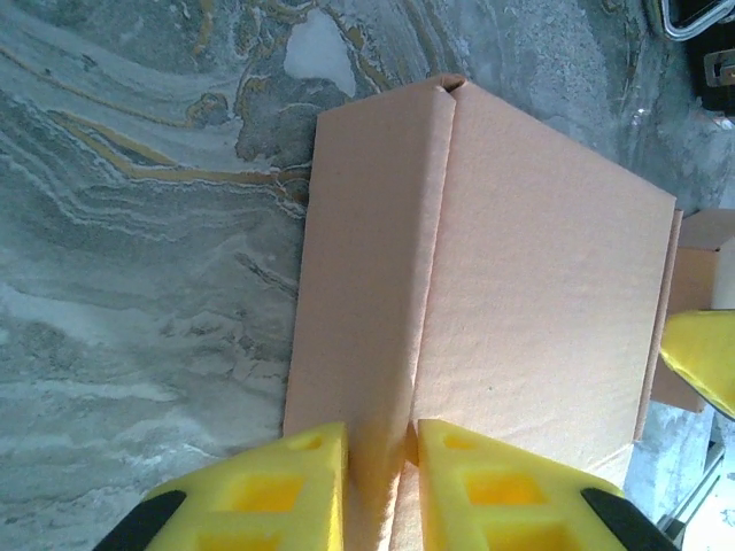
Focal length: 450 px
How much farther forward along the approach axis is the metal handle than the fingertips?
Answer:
20.4 centimeters.
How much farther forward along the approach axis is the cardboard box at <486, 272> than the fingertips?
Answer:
2.1 centimeters.
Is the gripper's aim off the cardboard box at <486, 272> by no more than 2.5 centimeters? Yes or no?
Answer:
No.
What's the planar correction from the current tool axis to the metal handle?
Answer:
Right 16.6 centimeters; up 8.9 centimeters.
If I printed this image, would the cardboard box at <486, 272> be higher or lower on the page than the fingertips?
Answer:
Higher.
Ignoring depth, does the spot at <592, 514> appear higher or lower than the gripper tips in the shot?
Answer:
Lower.
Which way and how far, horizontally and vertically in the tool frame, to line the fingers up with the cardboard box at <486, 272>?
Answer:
Right 2.3 centimeters; up 3.0 centimeters.
